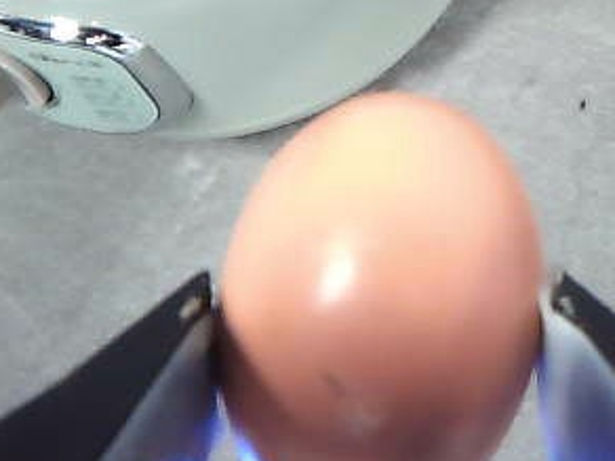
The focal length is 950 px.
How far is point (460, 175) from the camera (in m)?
0.115
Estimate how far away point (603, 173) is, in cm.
38.4
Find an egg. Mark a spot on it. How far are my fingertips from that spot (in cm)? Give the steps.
Where the fingertips would meet: at (378, 295), depth ≈ 13.4 cm
Egg: at (384, 272), depth ≈ 10.6 cm
Forward = object depth − fingertip depth = 10.6 − 13.4 = -2.8 cm
Right of the fingertips ≈ 0.1 cm
Down from the fingertips ≈ -0.8 cm
Total distance = √(forward² + right² + down²) = √((-2.8)² + 0.1² + (-0.8)²) = 2.9 cm
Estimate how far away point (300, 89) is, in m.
0.358
